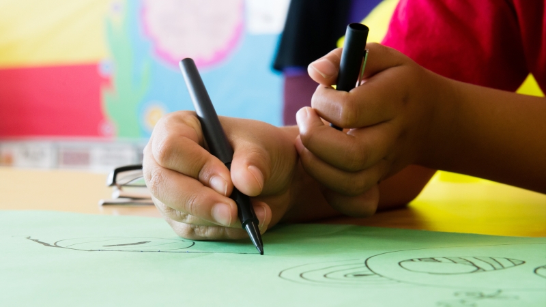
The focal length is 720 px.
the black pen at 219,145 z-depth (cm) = 41.3
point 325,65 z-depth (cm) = 43.4
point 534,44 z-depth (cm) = 61.8
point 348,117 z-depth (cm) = 42.2
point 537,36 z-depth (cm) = 61.3
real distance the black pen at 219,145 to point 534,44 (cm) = 34.0
